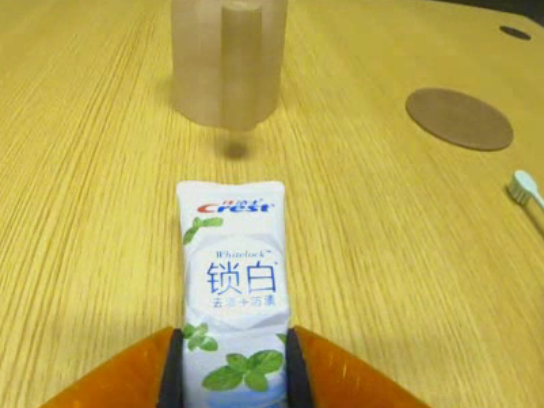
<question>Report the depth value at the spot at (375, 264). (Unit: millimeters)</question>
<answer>It's 197mm away.</answer>
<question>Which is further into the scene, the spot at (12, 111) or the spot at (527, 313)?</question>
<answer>The spot at (12, 111) is further away.</answer>
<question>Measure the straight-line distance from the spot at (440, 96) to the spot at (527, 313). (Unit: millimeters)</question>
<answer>Around 223mm.</answer>
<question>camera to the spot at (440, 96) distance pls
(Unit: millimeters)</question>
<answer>Roughly 332mm from the viewpoint.</answer>
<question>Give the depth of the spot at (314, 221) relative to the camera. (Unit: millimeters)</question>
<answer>Approximately 216mm.</answer>
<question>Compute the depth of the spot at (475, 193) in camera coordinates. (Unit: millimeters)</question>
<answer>Roughly 244mm from the viewpoint.</answer>
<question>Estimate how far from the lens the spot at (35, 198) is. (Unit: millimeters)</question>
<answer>Depth: 208mm.</answer>
